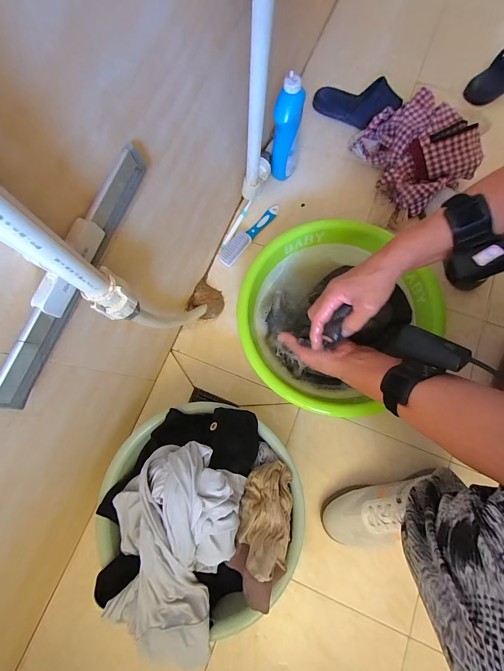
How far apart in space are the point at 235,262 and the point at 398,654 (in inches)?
30.66

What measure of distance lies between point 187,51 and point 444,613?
0.597m

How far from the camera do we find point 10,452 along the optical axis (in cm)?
30.0

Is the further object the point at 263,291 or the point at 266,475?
the point at 263,291

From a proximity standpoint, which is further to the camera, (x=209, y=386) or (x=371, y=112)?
(x=371, y=112)

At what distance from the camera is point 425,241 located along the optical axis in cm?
30.7

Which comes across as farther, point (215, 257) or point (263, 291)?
point (215, 257)

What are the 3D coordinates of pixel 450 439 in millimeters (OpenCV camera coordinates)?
(186, 98, 243)

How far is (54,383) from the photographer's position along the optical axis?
322mm

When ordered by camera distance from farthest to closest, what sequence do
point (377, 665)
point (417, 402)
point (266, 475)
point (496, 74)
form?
1. point (496, 74)
2. point (377, 665)
3. point (266, 475)
4. point (417, 402)

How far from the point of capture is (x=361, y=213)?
0.636 metres

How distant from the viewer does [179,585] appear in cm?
35.1

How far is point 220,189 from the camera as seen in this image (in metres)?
0.556

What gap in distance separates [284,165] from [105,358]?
56.4 centimetres

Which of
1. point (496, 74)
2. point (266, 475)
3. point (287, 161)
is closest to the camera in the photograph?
point (266, 475)

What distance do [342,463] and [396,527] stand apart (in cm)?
12.2

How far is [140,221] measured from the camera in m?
0.364

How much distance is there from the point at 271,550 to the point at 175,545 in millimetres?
119

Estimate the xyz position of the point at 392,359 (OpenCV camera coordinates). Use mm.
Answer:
(181, 33, 339)

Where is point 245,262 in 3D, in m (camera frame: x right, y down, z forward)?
(-0.013, -0.166, 0.621)

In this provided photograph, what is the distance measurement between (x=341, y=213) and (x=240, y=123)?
0.290 meters

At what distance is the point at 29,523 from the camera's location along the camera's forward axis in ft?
1.169

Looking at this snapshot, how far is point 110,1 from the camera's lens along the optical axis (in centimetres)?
23.7
